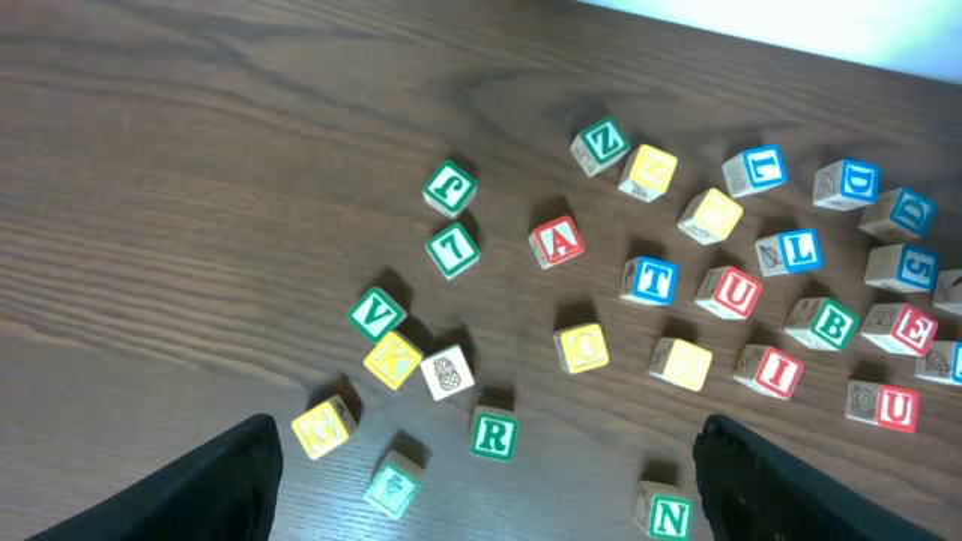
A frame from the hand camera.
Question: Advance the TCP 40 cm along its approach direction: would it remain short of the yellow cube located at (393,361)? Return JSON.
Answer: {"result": false}

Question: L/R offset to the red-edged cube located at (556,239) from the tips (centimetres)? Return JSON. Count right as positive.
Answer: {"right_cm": 5.3}

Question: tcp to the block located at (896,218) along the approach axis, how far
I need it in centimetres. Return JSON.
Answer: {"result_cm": 28.4}

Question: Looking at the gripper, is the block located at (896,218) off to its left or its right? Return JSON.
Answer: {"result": "right"}

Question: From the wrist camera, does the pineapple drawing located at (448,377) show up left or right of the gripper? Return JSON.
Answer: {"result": "left"}

